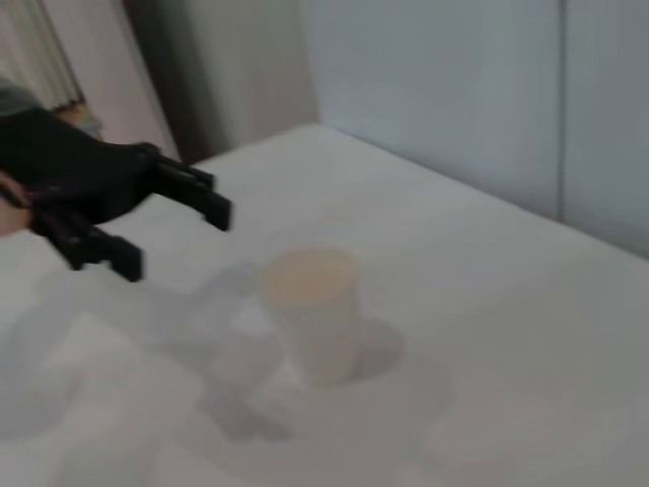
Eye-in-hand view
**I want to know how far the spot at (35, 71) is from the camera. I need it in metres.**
Roughly 3.125 metres.

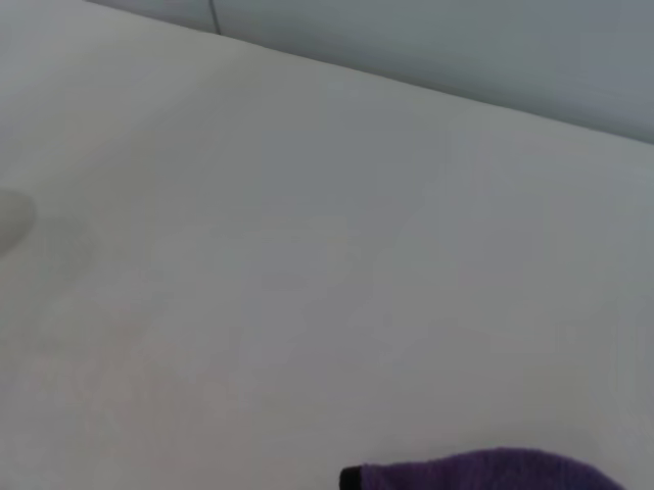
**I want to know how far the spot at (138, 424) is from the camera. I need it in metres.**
Roughly 0.282 metres.

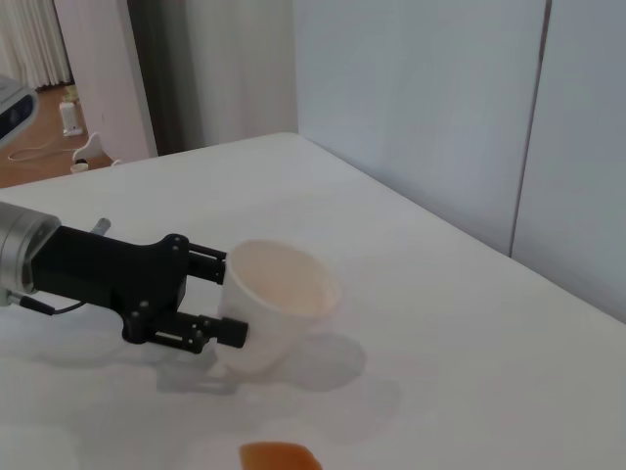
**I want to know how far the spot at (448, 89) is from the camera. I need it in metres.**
Roughly 0.606 metres.

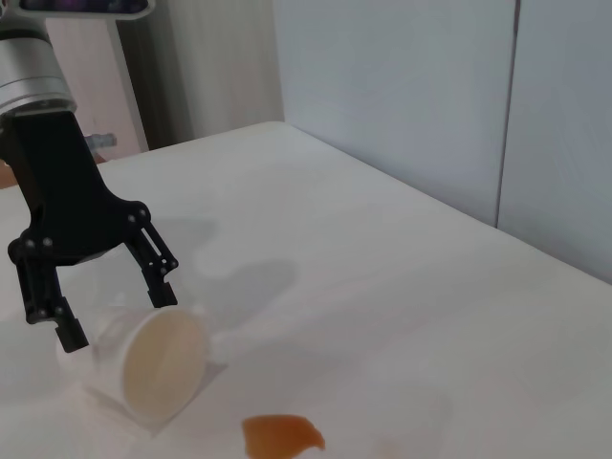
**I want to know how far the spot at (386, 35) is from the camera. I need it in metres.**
Roughly 0.643 metres.

